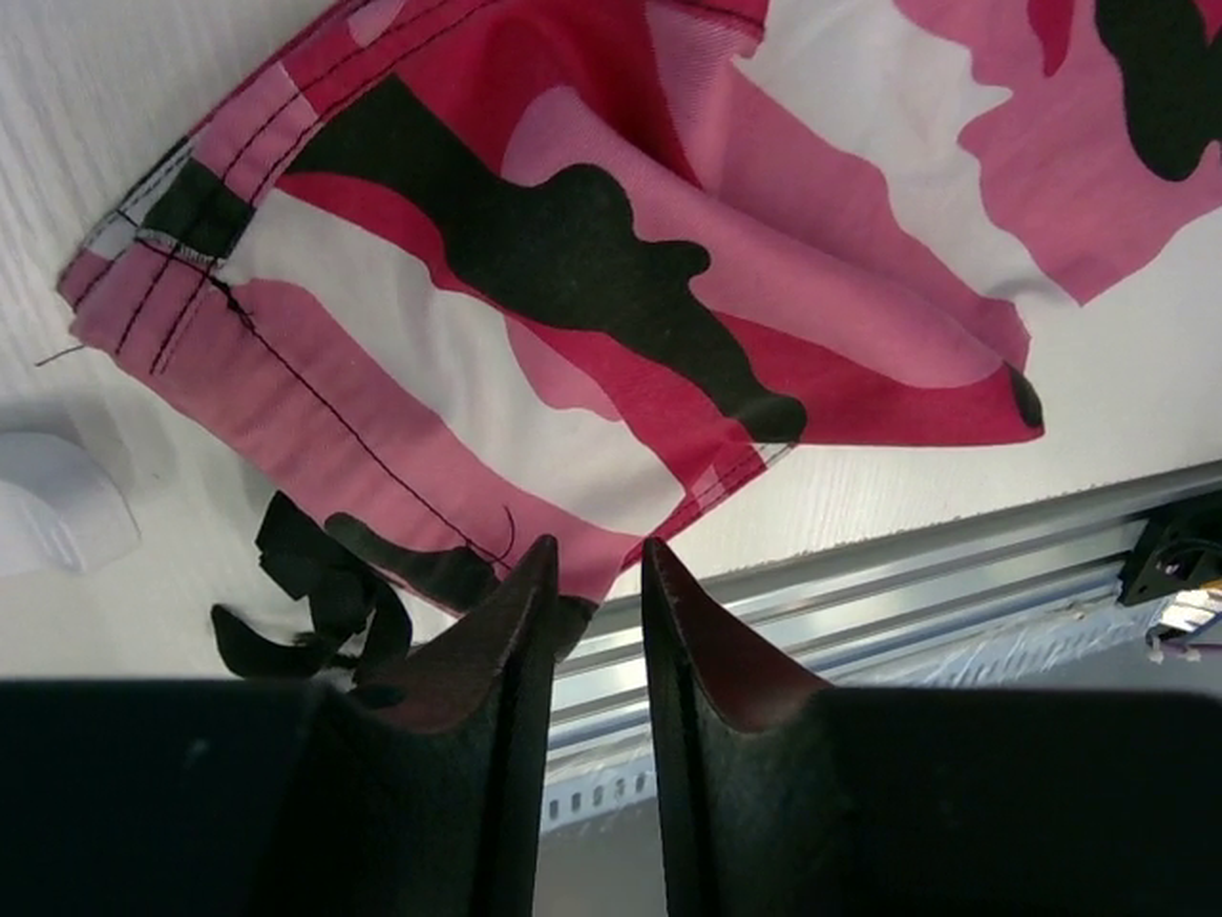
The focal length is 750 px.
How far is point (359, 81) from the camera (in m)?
0.16
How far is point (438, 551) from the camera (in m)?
0.22
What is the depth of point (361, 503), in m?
0.20
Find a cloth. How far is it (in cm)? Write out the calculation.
Position in the image: (506, 272)
Edges: (179, 410), (860, 154)
Span in pixels = √((860 - 179)² + (410 - 154)²) = 728 px
Real span ≈ 19.0 cm
Depth = focal length × real span / span in pixels = 750 × 19.0 / 728 = 19.6 cm
